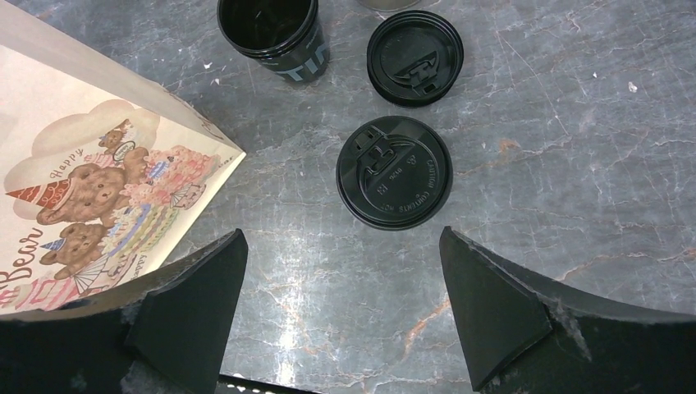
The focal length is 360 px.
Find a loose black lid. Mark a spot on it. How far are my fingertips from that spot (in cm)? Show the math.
Where the fingertips would meet: pixel (342, 238), depth ≈ 15.0 cm
Loose black lid: pixel (414, 57), depth ≈ 35.4 cm
Forward = object depth − fingertip depth = 35.4 − 15.0 = 20.4 cm
Right of the fingertips ≈ 7.0 cm
Down from the fingertips ≈ -15.7 cm
Straight-line distance = √(forward² + right² + down²) = √(20.4² + 7.0² + (-15.7)²) = 26.7 cm
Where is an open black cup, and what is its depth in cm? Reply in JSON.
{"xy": [275, 33], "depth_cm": 35.8}
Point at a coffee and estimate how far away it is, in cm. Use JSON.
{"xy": [394, 172], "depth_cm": 26.6}
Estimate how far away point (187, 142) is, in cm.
31.4
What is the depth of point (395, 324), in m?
0.352
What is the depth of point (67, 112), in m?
0.213
